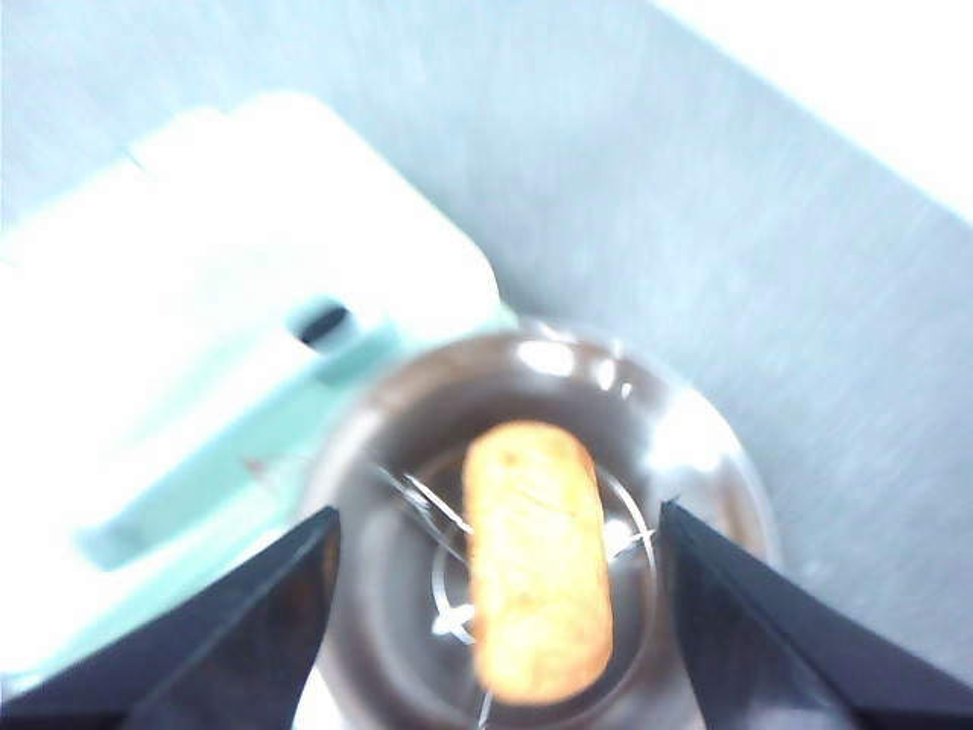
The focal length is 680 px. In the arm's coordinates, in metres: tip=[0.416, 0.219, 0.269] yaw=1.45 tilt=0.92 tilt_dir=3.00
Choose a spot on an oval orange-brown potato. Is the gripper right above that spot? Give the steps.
Oval orange-brown potato: at (532, 561)
Going straight down, the gripper lands at: (489, 637)
Error right in the image ≈ 0.013 m
Error up in the image ≈ 0.022 m
Image right, in the arm's axes = (cos(yaw), sin(yaw)) = (cos(1.45), sin(1.45)) = (0.121, 0.993)
Image up, in the arm's axes = (-sin(yaw), cos(yaw)) = (-0.993, 0.121)
Move = error right × image right + error up × image up = 0.013 × (0.121, 0.993) + 0.022 × (-0.993, 0.121) = (-0.020, 0.016) m
Goal = tip + move = (0.416, 0.219) + (-0.020, 0.016) = (0.396, 0.235) m
Distance to move = √((-0.020)² + 0.016²) = 0.026 m
Lined up (within 0.02 m)? 0.026 ≥ 0.02, so no
